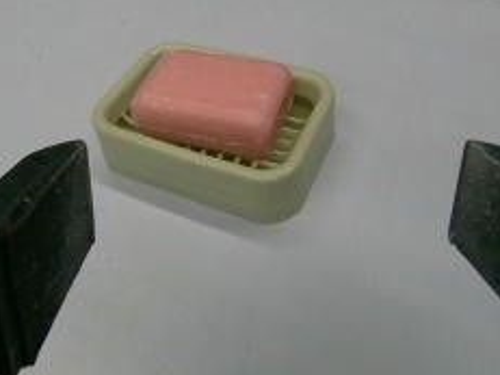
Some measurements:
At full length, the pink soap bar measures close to 8 cm.
